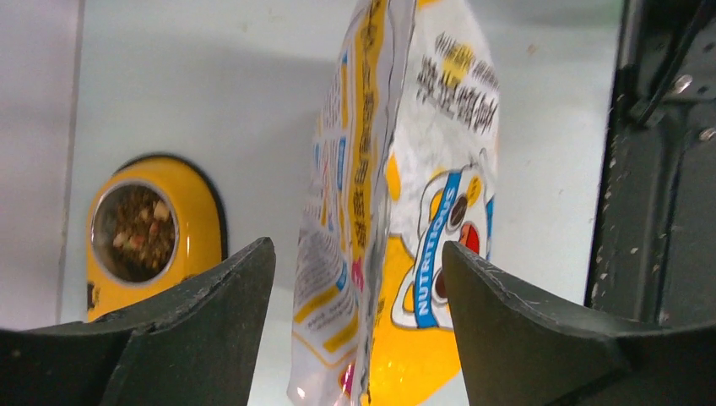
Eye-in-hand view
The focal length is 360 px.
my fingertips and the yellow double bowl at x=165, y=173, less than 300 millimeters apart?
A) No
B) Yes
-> A) No
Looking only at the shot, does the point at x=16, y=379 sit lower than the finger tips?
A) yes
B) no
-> A) yes
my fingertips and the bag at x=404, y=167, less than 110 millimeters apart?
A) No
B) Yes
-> B) Yes
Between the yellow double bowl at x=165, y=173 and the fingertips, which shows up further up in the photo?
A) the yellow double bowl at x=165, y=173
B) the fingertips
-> A) the yellow double bowl at x=165, y=173
